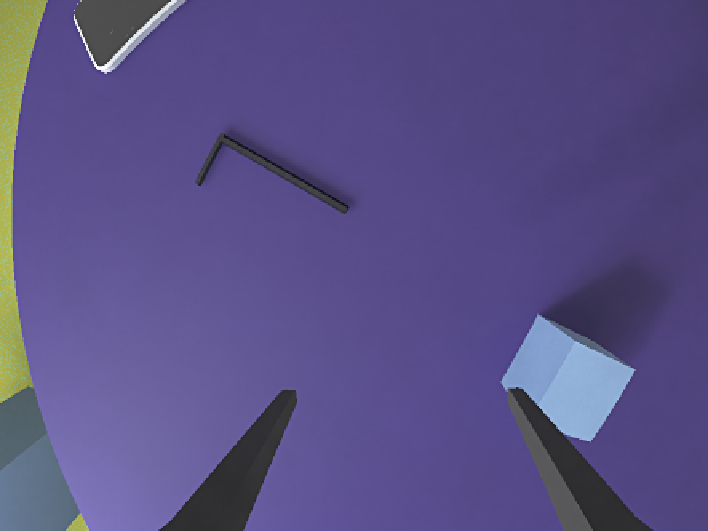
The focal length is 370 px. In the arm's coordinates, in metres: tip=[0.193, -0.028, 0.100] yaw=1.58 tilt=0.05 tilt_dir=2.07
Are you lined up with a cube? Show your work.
Cube: pixel (568, 378)
Where the gripper would land: (394, 322)
Gap right in the picture ≈ 0.073 m
Gap up in the picture ≈ -0.016 m
Picture right, in the arm's axes = (cos(yaw), sin(yaw)) = (cos(1.58), sin(1.58)) = (-0.009, 1.000)
Picture up, in the arm's axes = (-sin(yaw), cos(yaw)) = (-1.000, -0.009)
Move = gap right × picture right + gap up × picture up = 0.073 × (-0.009, 1.000) + (-0.016) × (-1.000, -0.009) = (0.015, 0.073) m
Goal = tip + move = (0.193, -0.028) + (0.015, 0.073) = (0.208, 0.045) m
Length of the move = √(0.015² + 0.073²) = 0.075 m
Lined up (within 0.02 m)? 0.075 ≥ 0.02, so no
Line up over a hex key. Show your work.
Hex key: pixel (269, 167)
Where the gripper would land: (394, 322)
Gap right in the picture ≈ -0.056 m
Gap up in the picture ≈ 0.075 m
Picture right, in the arm's axes = (cos(yaw), sin(yaw)) = (cos(1.58), sin(1.58)) = (-0.009, 1.000)
Picture up, in the arm's axes = (-sin(yaw), cos(yaw)) = (-1.000, -0.009)
Move = gap right × picture right + gap up × picture up = -0.056 × (-0.009, 1.000) + 0.075 × (-1.000, -0.009) = (-0.074, -0.057) m
Goal = tip + move = (0.193, -0.028) + (-0.074, -0.057) = (0.119, -0.085) m
Length of the move = √((-0.074)² + (-0.057)²) = 0.093 m
Lined up before the move (within 0.02 m)? 0.093 ≥ 0.02, so no
